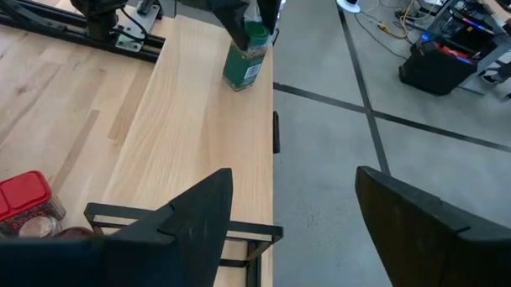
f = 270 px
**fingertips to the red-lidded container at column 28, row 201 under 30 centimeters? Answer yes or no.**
No.

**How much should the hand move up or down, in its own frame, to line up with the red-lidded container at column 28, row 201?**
13.5 centimeters down.

